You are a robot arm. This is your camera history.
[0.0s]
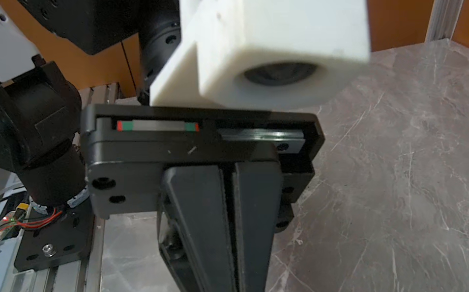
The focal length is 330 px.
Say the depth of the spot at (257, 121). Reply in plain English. From the lens, the spot at (257, 121) is about 146 millimeters away.
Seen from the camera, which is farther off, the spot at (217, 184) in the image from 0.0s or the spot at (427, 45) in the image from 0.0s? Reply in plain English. In terms of distance to the camera, between the spot at (217, 184) in the image from 0.0s and the spot at (427, 45) in the image from 0.0s the larger belongs to the spot at (427, 45) in the image from 0.0s.
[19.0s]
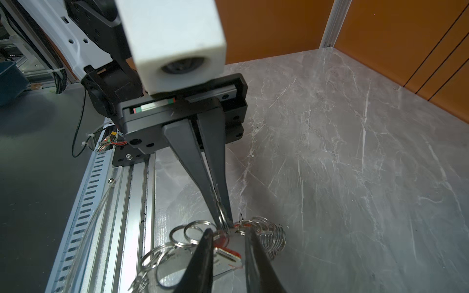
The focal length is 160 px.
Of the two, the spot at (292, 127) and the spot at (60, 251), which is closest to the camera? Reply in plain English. Out of the spot at (292, 127) and the spot at (60, 251), closest to the camera is the spot at (60, 251).
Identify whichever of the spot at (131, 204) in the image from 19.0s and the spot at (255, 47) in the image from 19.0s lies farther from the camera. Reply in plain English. Comparing the spot at (255, 47) in the image from 19.0s and the spot at (131, 204) in the image from 19.0s, the more distant object is the spot at (255, 47) in the image from 19.0s.
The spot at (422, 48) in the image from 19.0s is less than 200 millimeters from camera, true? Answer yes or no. No
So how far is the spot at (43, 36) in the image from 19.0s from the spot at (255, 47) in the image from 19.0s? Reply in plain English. The spot at (255, 47) in the image from 19.0s lies at a distance from the spot at (43, 36) in the image from 19.0s of about 661 millimeters.
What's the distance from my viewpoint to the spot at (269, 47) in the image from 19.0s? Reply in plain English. Looking through the camera, the spot at (269, 47) in the image from 19.0s is about 661 millimeters away.
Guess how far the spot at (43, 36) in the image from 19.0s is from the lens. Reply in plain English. The spot at (43, 36) in the image from 19.0s lies at roughly 470 millimeters from the camera.
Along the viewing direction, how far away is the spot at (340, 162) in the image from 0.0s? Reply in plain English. Relative to the camera, the spot at (340, 162) in the image from 0.0s sits at a depth of 420 millimeters.
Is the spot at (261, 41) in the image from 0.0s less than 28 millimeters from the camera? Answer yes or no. No
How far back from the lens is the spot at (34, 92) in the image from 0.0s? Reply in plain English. Looking through the camera, the spot at (34, 92) in the image from 0.0s is about 330 millimeters away.
